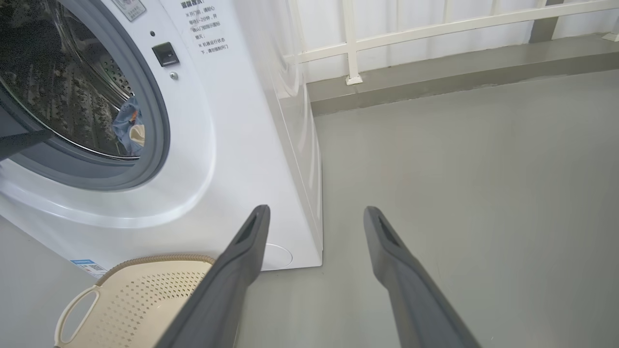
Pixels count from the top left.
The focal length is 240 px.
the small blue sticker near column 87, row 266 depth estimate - 51.4 cm
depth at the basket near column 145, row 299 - 49.4 cm
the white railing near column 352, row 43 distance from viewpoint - 88.8 cm
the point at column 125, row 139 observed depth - 45.4 cm
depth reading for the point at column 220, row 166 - 31.8 cm
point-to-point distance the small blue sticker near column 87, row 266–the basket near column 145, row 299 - 16.6 cm
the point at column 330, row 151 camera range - 83.1 cm
